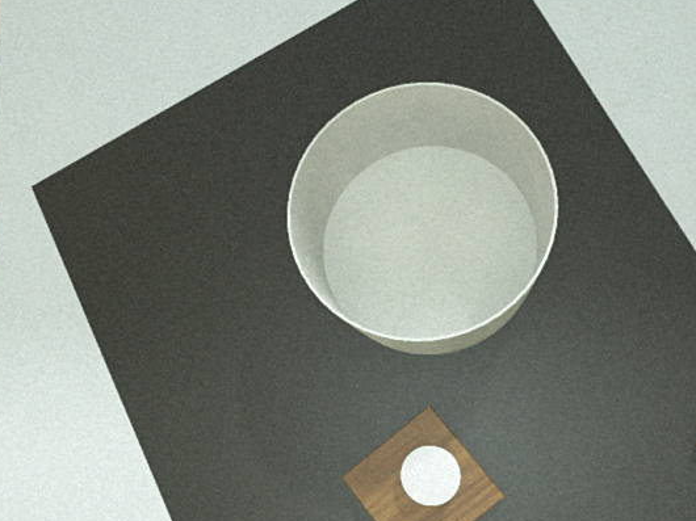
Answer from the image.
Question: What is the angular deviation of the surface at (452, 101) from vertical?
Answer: 2 deg

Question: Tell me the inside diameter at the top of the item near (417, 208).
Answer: 127 millimeters

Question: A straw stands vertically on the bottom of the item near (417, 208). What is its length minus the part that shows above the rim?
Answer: 77 millimeters

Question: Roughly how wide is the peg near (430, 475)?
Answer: 31 millimeters

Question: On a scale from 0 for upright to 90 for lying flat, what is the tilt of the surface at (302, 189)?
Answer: 2 deg

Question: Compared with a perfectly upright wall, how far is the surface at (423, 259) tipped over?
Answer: 90 deg

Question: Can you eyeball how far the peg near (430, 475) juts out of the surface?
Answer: 11 millimeters

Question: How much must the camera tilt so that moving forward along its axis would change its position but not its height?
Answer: 74 deg

